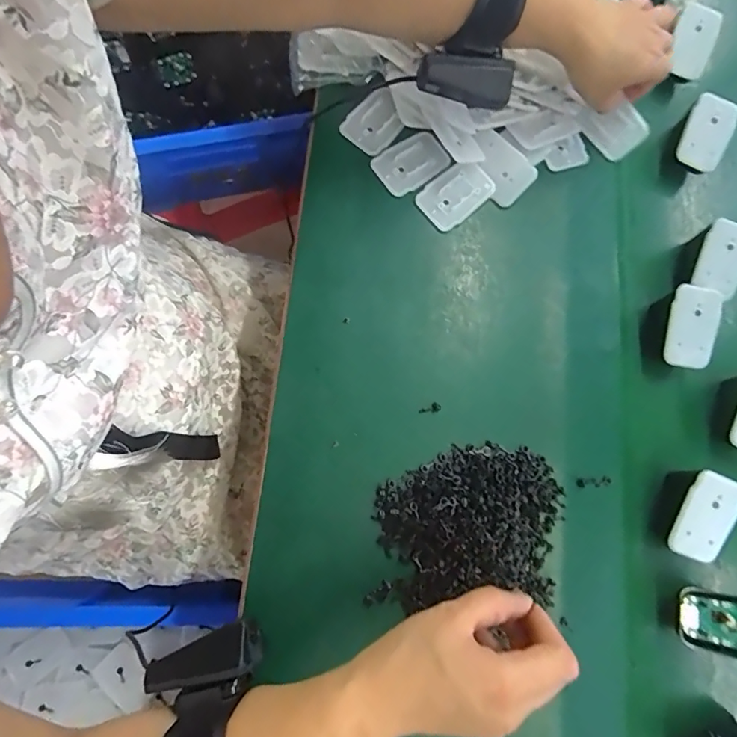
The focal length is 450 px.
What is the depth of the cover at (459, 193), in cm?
41.5
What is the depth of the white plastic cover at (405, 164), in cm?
41.8
